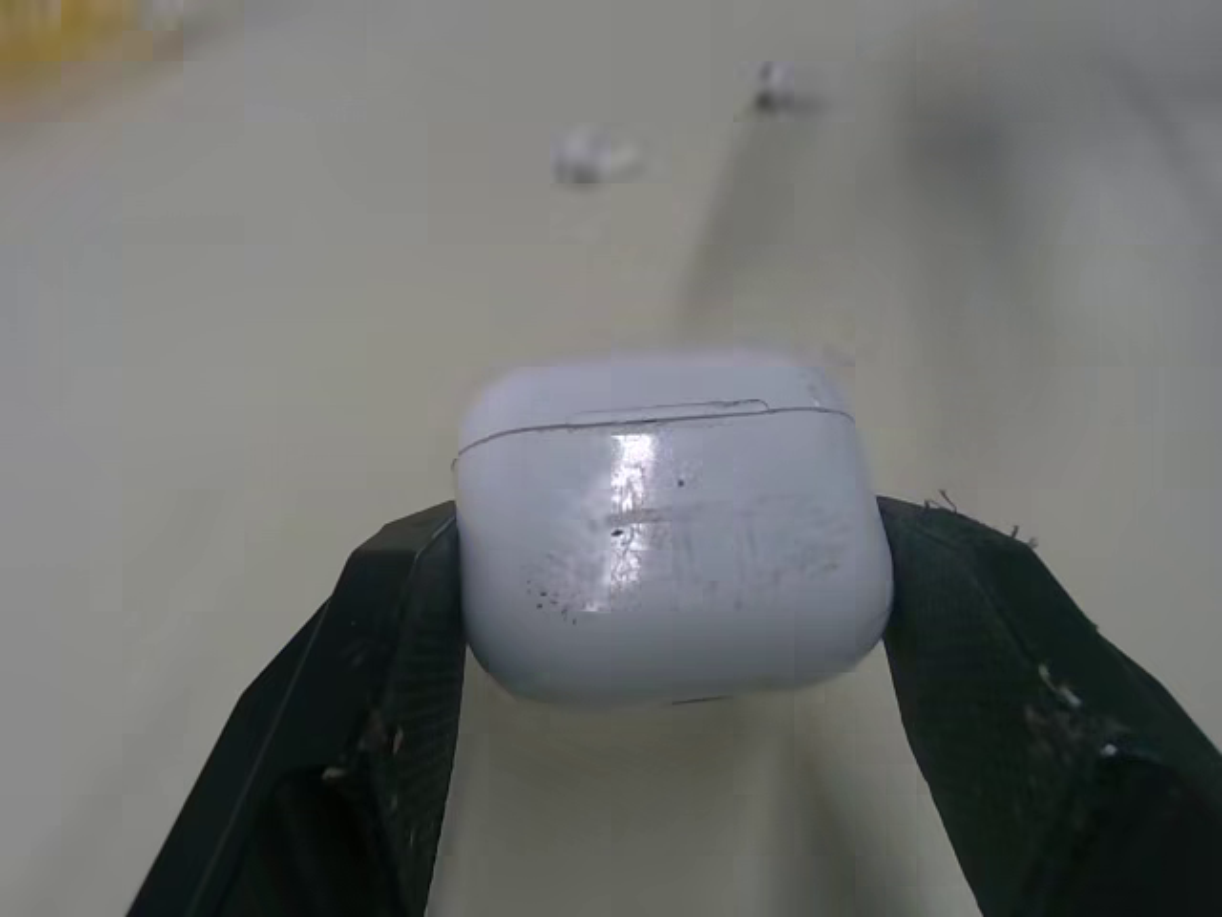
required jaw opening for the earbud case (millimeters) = 49
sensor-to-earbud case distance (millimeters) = 83
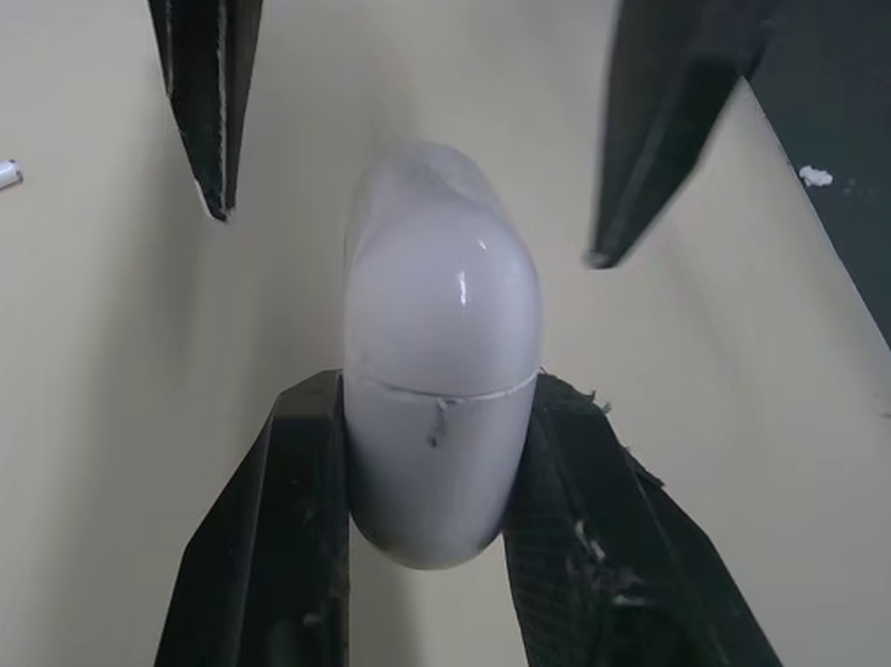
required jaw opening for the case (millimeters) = 19
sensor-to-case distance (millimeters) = 64
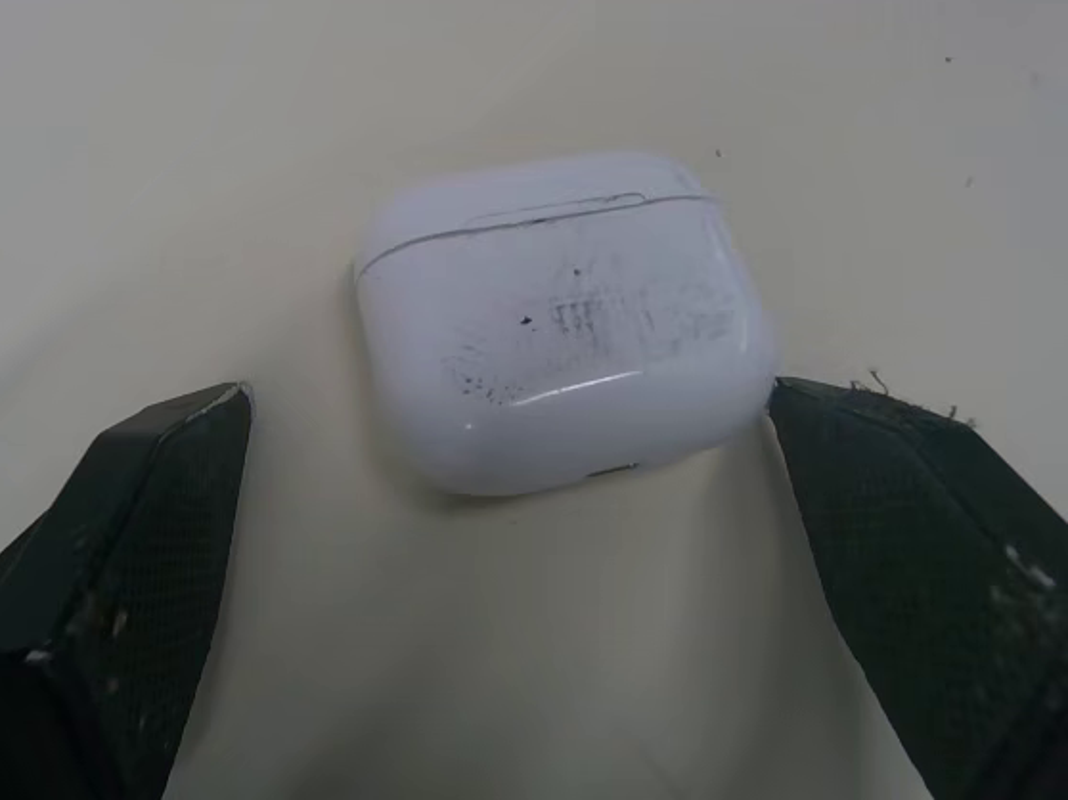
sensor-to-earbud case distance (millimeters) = 85
